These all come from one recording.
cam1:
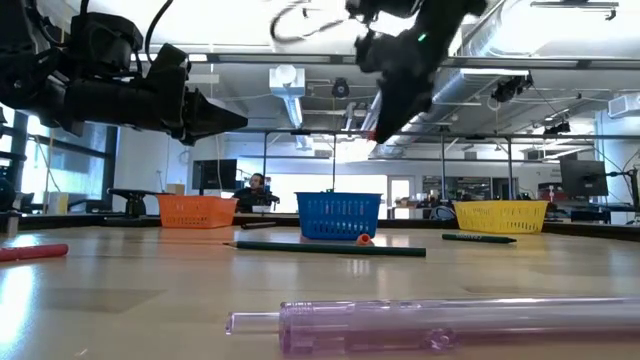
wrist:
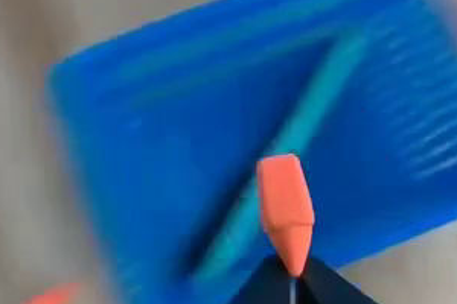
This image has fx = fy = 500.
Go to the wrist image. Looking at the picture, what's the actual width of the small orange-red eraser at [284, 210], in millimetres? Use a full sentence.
The real width of the small orange-red eraser at [284, 210] is roughly 11 millimetres.

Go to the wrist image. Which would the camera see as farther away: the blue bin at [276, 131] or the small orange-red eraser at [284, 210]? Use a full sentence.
Between the blue bin at [276, 131] and the small orange-red eraser at [284, 210], the more distant from the lens is the blue bin.

